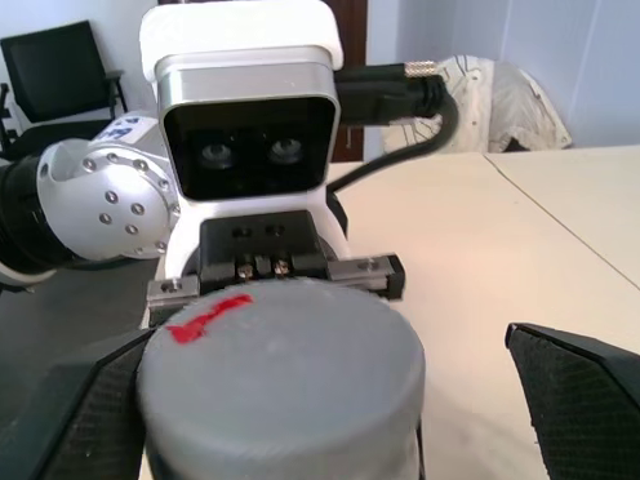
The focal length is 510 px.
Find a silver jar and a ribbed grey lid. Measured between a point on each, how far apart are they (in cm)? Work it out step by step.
Silver jar: pixel (283, 413), depth ≈ 7.0 cm
Ribbed grey lid: pixel (297, 390), depth ≈ 7.4 cm
Offset in the image plane ≈ 0.3 cm
Depth offset = 7.4 - 7.0 = 0.4 cm
Distance = √(offset in the image plane² + depth offset²) = √(0.3² + 0.4²) = 0.5 cm
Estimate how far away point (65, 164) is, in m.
0.221
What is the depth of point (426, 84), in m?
0.143
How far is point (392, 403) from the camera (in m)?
0.073
